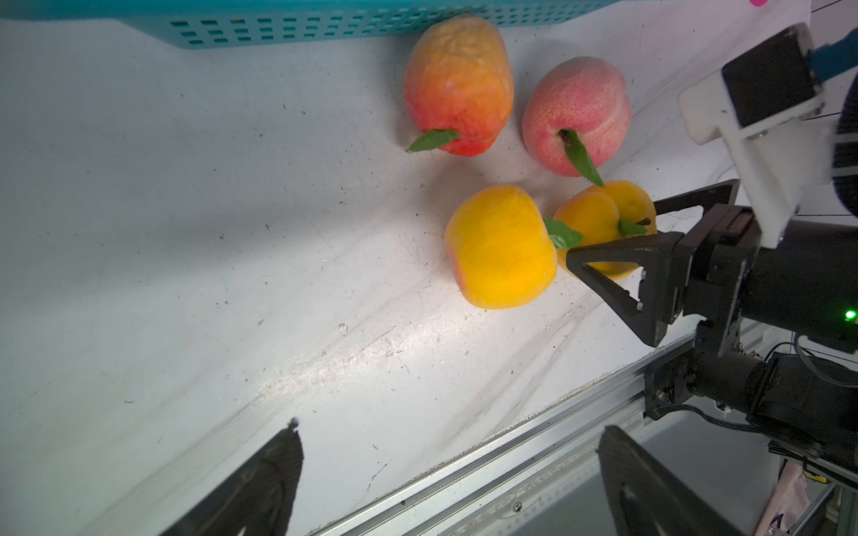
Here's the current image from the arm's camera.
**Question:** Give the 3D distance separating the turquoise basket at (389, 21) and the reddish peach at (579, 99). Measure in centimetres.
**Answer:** The distance is about 12.2 cm.

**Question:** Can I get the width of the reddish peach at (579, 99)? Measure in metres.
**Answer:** Maybe 0.067 m.

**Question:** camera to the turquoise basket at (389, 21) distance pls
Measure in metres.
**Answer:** Close to 0.167 m.

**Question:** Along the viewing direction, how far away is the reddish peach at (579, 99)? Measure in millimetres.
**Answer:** It's 191 mm away.

